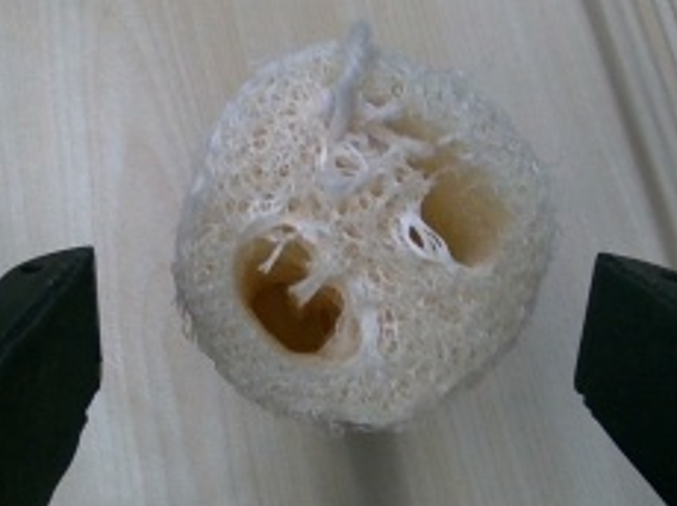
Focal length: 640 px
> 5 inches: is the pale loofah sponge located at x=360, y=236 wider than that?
Nope
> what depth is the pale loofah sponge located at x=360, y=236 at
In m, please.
0.100
